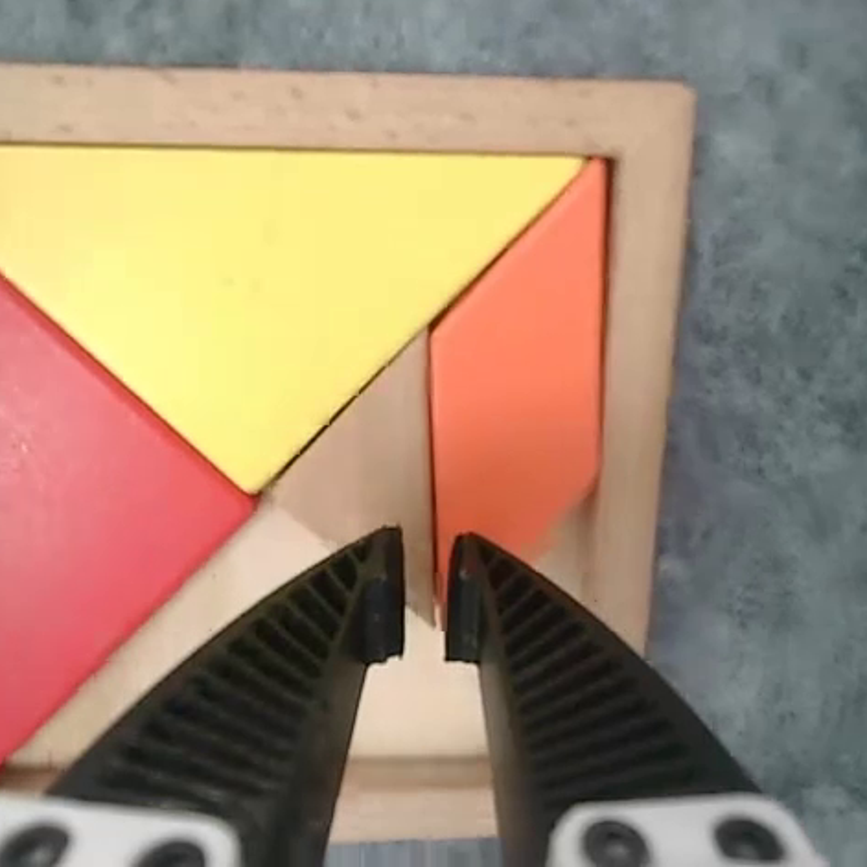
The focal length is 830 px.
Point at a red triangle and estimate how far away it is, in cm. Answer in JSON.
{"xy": [72, 512], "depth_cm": 12.5}
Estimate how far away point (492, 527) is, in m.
0.129
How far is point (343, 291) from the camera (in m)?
0.118
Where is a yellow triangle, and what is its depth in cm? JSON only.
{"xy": [245, 286], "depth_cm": 11.7}
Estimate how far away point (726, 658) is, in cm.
14.7
